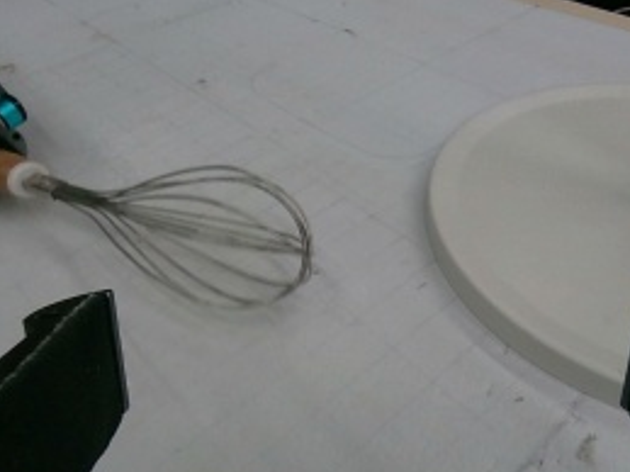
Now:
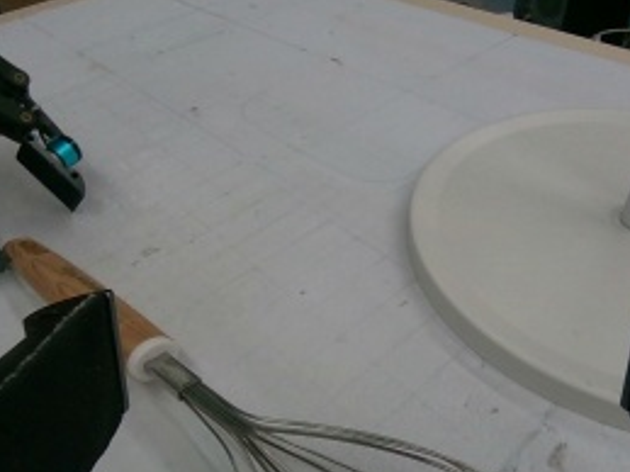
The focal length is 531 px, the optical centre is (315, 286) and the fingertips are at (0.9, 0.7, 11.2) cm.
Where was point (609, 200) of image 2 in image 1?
out of view
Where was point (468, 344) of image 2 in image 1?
[491, 329]
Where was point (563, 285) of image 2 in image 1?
[590, 268]
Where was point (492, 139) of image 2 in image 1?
[516, 114]
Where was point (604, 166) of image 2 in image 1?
out of view
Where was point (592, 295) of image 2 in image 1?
[621, 279]
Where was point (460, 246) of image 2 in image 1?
[483, 226]
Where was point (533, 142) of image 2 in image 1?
[559, 118]
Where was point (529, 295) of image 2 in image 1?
[555, 278]
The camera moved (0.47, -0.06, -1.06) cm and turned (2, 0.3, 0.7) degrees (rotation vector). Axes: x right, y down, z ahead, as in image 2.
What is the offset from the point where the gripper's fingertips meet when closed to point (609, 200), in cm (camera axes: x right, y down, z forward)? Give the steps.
Match in image 1: out of view, so can't triangulate
Estimated depth: about 24.9 cm
Right of the camera = (x - centre x) * depth / focal length = (609 - 315) * 24.9 / 531 = 13.8 cm
Down from the camera = (y - centre y) * depth / focal length = (200 - 286) * 24.9 / 531 = -4.0 cm
Offset = (right, down, depth) - fingertips = (13.8, -4.0, 24.9) - (0.9, 0.7, 11.2) = (12.9, -4.7, 13.7) cm
Would closing now pinch that exact spot? no
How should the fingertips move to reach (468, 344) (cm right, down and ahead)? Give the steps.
Match in image 1: (491, 329)
Lens distortion: small
Corrected for the turn = (491, 329) rotated by (-2, -0.3, -0.7) degrees = (489, 345)
Shift in x = 489 - 468 = 21 px
Pixels from centre = 489 - 315 = 174 px
Depth = (focal length * move right - pixels from centre * move ahead) / shift = (531 * 0.47 - 174 * (-1.06)) / 21 = (249.57 - (-184.44)) / 21 = 434.01 / 21 = 20.7 cm
Right of the camera = (x - centre x) * depth / focal length = (468 - 315) * 20.7 / 531 = 6.0 cm
Down from the camera = (y - centre y) * depth / focal length = (344 - 286) * 20.7 / 531 = 2.3 cm
Offset = (right, down, depth) - fingertips = (6.0, 2.3, 20.7) - (0.9, 0.7, 11.2) = (5.1, 1.6, 9.5) cm
Would closing now pinch that exact spot? no
